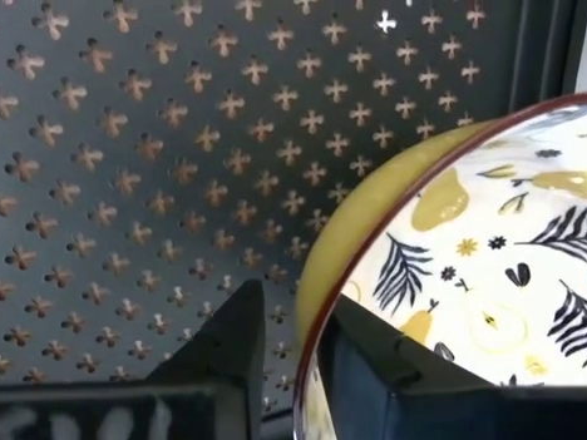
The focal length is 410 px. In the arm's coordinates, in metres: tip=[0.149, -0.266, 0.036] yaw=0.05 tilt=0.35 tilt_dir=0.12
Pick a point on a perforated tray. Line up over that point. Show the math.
Perforated tray: at (79, 188)
Going straight down, the gripper lands at: (258, 261)
Gap right in the image ≈ -0.051 m
Gap up in the image ≈ 0.029 m
Image right, in the arm's axes = (cos(yaw), sin(yaw)) = (cos(0.05), sin(0.05)) = (0.999, 0.050)
Image up, in the arm's axes = (-sin(yaw), cos(yaw)) = (-0.050, 0.999)
Move = gap right · image right + gap up · image up = -0.051 · (0.999, 0.050) + 0.029 · (-0.050, 0.999) = (-0.052, 0.026) m
New position = tip + move = (0.149, -0.266) + (-0.052, 0.026) = (0.097, -0.240) m
Length of the move = √((-0.052)² + 0.026²) = 0.058 m
Lined up to begin with (within 0.02 m)? 0.058 ≥ 0.02, so no
